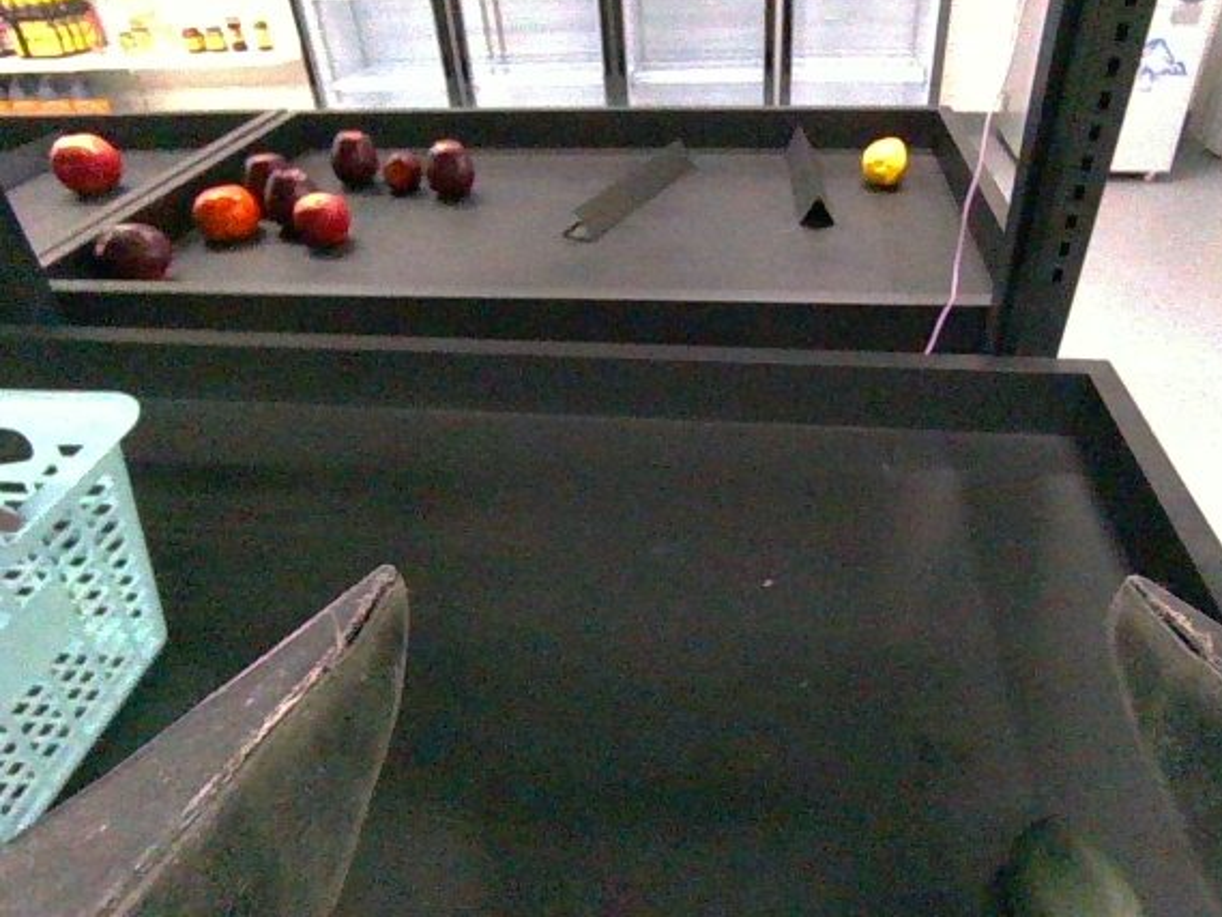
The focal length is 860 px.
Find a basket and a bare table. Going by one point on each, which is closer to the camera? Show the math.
Basket: pixel (67, 595), depth ≈ 50.2 cm
Bare table: pixel (643, 574), depth ≈ 66.6 cm
Compare the depths: 50.2 < 66.6
Closer to the camera: basket
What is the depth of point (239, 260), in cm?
118.0
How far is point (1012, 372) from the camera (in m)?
0.77
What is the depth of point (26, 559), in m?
0.47
